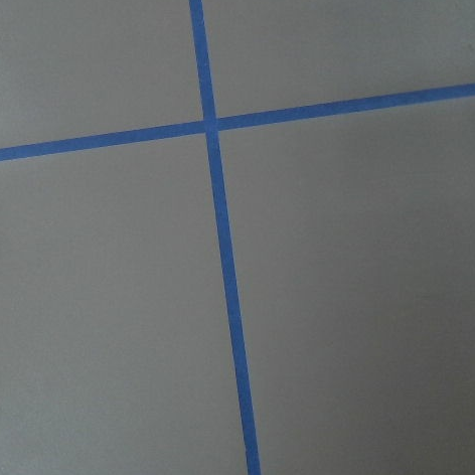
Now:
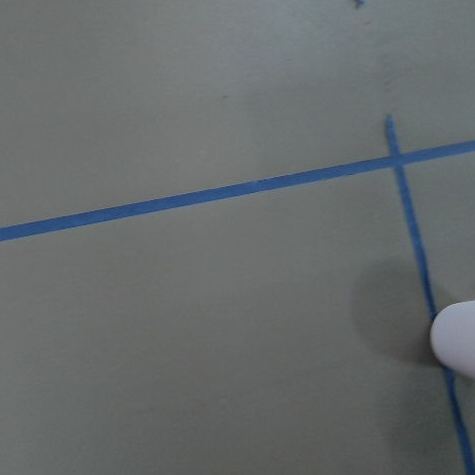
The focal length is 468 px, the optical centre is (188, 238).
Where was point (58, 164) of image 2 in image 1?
[352, 48]
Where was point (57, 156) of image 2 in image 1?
[351, 39]
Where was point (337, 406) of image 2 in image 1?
out of view
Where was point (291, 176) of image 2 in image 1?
out of view
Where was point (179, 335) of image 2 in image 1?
[460, 233]
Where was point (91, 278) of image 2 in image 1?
[374, 166]
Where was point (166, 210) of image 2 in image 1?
[459, 103]
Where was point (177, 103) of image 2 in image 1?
out of view
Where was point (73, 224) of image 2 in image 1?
[362, 111]
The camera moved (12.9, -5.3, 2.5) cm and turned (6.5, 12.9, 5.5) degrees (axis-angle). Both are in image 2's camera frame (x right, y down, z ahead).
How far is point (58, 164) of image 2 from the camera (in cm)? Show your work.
Match in image 1: (352, 48)
Lens distortion: small
Without the rotation = (352, 48) rotated by (-6.5, -12.9, -5.5) degrees = (222, 106)
Disparity in x = 222 − 58 = 164 px
Pixels from centre = 222 − 188 = 34 px
Depth = (focal length × move right − pixels from centre × move ahead) ÷ disparity = (468 × 12.9 − 34 × 2.5) ÷ 164 = (6037.2 − 85) ÷ 164 = 5952.2 ÷ 164 = 36.3 cm
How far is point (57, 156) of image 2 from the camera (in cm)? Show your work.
Match in image 1: (351, 39)
Lens distortion: small
Without the rotation = (351, 39) rotated by (-6.5, -12.9, -5.5) degrees = (220, 98)
Disparity in x = 220 − 57 = 163 px
Pixels from centre = 220 − 188 = 32 px
Depth = (focal length × move right − pixels from centre × move ahead) ÷ disparity = (468 × 12.9 − 32 × 2.5) ÷ 163 = (6037.2 − 80) ÷ 163 = 5957.2 ÷ 163 = 36.5 cm
